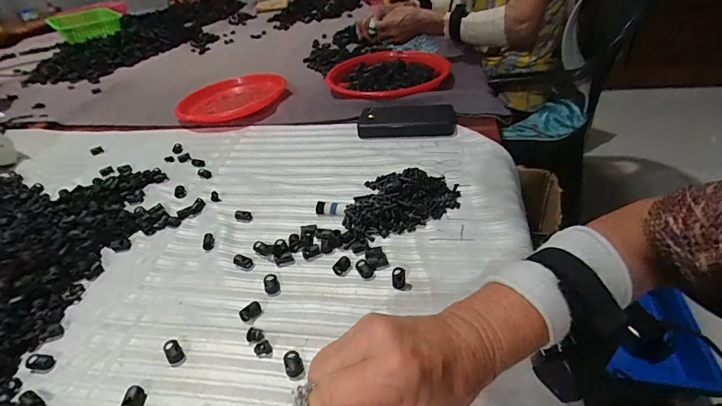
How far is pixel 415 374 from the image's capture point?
0.203 metres

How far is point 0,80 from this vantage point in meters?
1.045

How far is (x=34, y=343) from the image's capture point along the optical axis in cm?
37.3

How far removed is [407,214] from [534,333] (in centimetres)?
22.1

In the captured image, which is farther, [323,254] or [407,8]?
[407,8]

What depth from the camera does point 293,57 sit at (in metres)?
0.926

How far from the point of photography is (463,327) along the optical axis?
0.250 m

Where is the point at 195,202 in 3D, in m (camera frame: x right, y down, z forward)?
(-0.221, -0.001, 0.524)

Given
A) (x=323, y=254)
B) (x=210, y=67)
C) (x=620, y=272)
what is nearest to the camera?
(x=620, y=272)

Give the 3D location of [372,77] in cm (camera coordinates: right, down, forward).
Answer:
(2.3, -24.4, 76.1)

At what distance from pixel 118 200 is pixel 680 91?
1330 millimetres

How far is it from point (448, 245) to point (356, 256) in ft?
0.328

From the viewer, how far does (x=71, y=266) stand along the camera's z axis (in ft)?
1.442

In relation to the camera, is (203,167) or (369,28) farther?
(369,28)

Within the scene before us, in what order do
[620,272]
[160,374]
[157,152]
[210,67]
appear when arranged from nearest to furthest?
[620,272], [160,374], [157,152], [210,67]

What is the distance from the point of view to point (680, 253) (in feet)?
0.845

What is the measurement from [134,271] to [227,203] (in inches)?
5.47

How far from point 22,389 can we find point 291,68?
2.378 ft

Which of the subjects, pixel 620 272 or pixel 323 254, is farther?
pixel 323 254

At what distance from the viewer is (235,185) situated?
0.568m

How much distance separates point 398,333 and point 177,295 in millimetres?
284

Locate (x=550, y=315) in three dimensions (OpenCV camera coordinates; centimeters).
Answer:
(12.6, 7.5, 26.0)

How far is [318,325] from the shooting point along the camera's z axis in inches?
14.21
